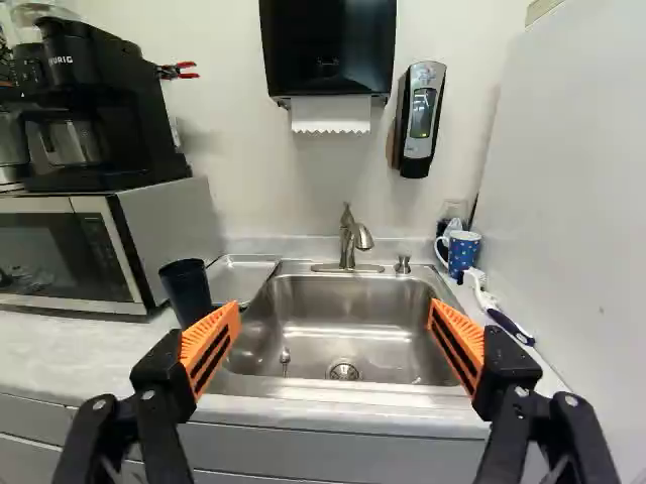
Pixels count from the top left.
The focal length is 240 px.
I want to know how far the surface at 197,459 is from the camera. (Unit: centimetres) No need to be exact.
45 cm
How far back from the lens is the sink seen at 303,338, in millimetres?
833 mm
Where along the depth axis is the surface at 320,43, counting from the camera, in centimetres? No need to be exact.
52 cm
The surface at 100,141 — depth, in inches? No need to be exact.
23 in
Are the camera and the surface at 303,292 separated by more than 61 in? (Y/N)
N
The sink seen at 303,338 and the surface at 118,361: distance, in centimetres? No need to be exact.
49 cm
